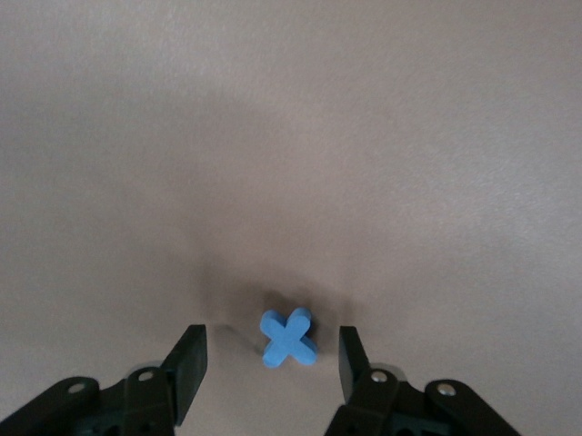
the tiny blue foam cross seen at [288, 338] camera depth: 6.0 inches
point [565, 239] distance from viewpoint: 5.9 inches
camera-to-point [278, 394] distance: 6.6 inches
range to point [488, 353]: 6.3 inches
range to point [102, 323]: 6.5 inches
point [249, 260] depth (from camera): 6.2 inches
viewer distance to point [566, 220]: 5.8 inches
